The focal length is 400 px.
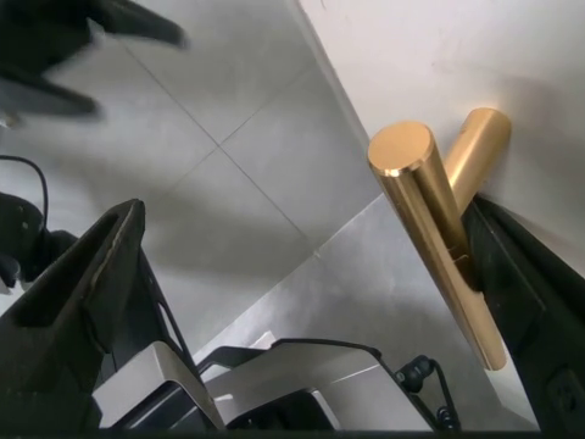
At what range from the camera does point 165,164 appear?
0.618 m

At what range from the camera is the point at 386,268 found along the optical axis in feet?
2.593

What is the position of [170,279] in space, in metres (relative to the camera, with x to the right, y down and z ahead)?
(-0.241, 0.119, 0.771)

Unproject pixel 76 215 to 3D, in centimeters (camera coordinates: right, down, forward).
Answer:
(-34.7, -0.7, 61.7)

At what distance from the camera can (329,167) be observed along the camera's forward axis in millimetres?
753

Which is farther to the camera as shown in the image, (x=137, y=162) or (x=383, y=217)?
(x=383, y=217)

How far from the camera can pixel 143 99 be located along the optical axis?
544 millimetres

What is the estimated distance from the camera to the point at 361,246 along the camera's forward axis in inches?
33.12

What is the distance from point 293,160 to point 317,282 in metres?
0.285

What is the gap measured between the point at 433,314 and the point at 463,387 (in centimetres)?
12.5

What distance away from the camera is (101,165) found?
584mm

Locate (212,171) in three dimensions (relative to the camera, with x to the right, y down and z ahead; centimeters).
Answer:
(-13.4, -8.1, 65.8)

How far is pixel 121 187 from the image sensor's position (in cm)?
61.6

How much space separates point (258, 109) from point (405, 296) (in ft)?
1.412

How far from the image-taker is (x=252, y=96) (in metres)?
0.605

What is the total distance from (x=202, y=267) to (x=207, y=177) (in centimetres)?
20.7

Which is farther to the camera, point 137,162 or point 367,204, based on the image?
point 367,204

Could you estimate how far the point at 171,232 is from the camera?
705 millimetres

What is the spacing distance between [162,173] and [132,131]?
0.279 feet

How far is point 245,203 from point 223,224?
0.198 feet
